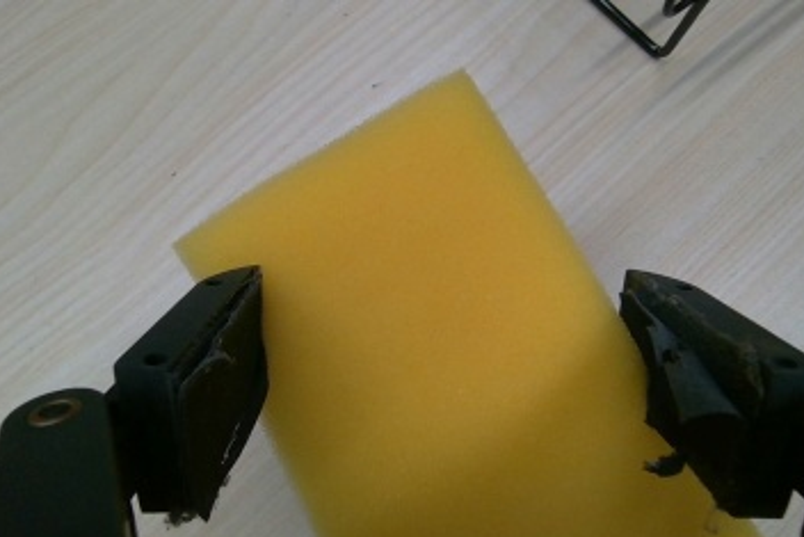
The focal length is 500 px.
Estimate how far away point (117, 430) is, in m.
0.064
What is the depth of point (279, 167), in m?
0.204
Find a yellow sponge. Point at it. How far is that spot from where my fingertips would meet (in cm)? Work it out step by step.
Where the fingertips would meet: at (442, 307), depth ≈ 11.4 cm
Yellow sponge: at (455, 407), depth ≈ 9.0 cm
Forward = object depth - fingertip depth = 9.0 - 11.4 = -2.4 cm
Right of the fingertips ≈ 0.1 cm
Down from the fingertips ≈ 1.7 cm
Total distance = √(forward² + right² + down²) = √((-2.4)² + 0.1² + 1.7²) = 2.9 cm
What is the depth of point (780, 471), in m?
0.065
